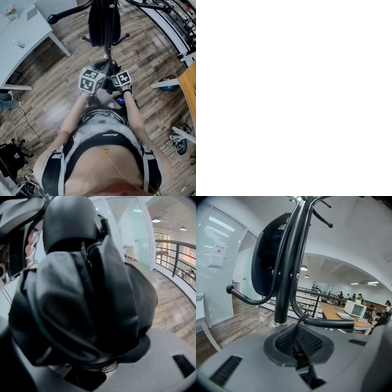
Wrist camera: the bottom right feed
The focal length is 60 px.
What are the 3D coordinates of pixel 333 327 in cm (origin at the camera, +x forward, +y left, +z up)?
(8.3, -7.1, -6.0)

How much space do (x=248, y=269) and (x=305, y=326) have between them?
269.9 centimetres

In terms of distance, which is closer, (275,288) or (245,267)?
(275,288)

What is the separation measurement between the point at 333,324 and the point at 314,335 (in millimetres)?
50

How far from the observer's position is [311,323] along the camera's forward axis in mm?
96

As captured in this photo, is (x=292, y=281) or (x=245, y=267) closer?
(x=292, y=281)

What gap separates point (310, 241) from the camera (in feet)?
4.512

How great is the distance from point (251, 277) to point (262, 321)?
1.672 metres

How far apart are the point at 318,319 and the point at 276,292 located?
0.094 meters

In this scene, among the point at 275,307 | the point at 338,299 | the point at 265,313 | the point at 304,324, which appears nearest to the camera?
the point at 304,324

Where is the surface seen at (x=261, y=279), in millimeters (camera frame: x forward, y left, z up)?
(103, 63, 27)

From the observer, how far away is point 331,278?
426.5 cm

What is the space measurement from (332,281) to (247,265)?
5713 mm

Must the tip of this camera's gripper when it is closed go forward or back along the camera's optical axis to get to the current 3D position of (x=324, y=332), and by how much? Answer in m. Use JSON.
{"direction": "back", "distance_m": 0.047}

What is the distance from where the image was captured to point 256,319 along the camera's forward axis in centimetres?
135.4

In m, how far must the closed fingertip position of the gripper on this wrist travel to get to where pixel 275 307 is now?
0.059

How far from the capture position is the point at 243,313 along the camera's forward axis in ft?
4.544

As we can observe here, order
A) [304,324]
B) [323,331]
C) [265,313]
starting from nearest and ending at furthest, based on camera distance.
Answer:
[323,331]
[304,324]
[265,313]

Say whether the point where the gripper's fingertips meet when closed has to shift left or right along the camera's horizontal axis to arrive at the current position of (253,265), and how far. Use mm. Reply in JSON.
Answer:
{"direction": "left", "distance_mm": 82}

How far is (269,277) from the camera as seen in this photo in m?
0.115

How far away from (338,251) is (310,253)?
2.905ft

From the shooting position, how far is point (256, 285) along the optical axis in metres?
0.096

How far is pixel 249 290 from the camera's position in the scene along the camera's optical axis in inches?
77.92

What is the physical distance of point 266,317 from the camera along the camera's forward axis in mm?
1581

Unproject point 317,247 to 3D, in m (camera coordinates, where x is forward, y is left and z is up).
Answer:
(1.363, -0.683, 1.393)

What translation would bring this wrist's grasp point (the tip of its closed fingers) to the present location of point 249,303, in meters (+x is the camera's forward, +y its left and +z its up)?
(0.000, 0.110, 0.034)

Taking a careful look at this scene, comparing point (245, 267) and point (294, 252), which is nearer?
point (294, 252)
